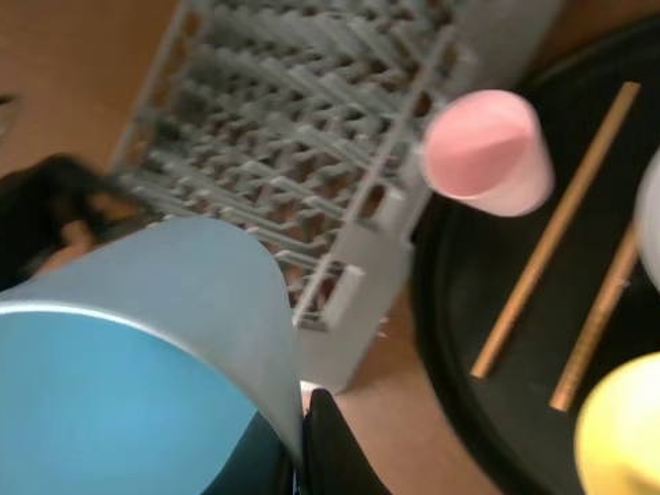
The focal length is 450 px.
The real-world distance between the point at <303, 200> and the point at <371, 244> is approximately 15.8cm.
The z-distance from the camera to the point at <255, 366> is 7.4cm.
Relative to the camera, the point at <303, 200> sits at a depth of 50.5cm.
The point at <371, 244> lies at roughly 37.0cm from the camera.
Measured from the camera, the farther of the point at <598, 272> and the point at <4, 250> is the point at <598, 272>.
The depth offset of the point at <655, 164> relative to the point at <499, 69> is -7.5cm.
